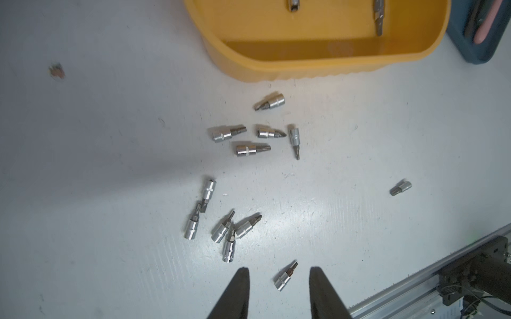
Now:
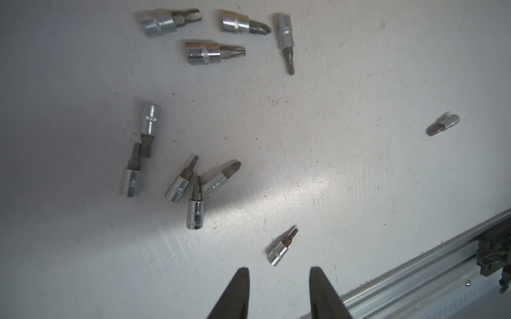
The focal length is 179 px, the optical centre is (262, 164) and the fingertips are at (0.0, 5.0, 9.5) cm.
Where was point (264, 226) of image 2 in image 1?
[273, 260]
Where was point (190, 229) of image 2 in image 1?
[225, 262]
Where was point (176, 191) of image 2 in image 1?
[219, 235]
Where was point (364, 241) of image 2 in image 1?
[347, 273]
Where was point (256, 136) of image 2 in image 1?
[272, 197]
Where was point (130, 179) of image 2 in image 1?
[192, 227]
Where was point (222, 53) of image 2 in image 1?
[257, 150]
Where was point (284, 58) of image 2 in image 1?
[293, 149]
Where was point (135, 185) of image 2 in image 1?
[194, 231]
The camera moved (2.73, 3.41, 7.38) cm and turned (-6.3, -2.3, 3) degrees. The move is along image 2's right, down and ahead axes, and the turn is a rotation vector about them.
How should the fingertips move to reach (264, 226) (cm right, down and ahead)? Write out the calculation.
Match in image 1: (273, 260)
Lens distortion: small
Corrected for the turn = (273, 260) rotated by (6.3, 2.3, -3) degrees = (284, 235)
Parallax in x = 284 - 264 = 20 px
Pixels from centre = 284 - 262 = 22 px
Depth = (focal length * move right - pixels from centre * move ahead) / parallax = (179 * 2.73 - 22 * 7.38) / 20 = (488.67 - 162.36) / 20 = 326.31 / 20 = 16.3 cm
Right of the camera ~ 0.1 cm
Down from the camera ~ 5.3 cm
Offset = (right, down, depth) - fingertips = (0.1, 5.3, 16.3) - (0.0, 5.0, 9.5) = (0.1, 0.3, 6.8) cm
If I closed now, would that point be between the fingertips? no
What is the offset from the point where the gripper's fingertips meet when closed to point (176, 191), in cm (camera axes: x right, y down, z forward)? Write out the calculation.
Match in image 1: (219, 235)
Lens distortion: small
Corrected for the turn = (219, 235) rotated by (6.3, 2.3, -3) degrees = (231, 214)
Parallax in x = 231 - 176 = 55 px
Pixels from centre = 231 - 262 = -31 px
Depth = (focal length * move right - pixels from centre * move ahead) / parallax = (179 * 2.73 - (-31) * 7.38) / 55 = (488.67 - (-228.78)) / 55 = 717.45 / 55 = 13.0 cm
Right of the camera = (x - centre x) * depth / focal length = (176 - 262) * 13.0 / 179 = -6.2 cm
Down from the camera = (y - centre y) * depth / focal length = (191 - 164) * 13.0 / 179 = 2.0 cm
Offset = (right, down, depth) - fingertips = (-6.2, 2.0, 13.0) - (0.0, 5.0, 9.5) = (-6.2, -3.0, 3.5) cm
If I closed now, would that point be between the fingertips? no
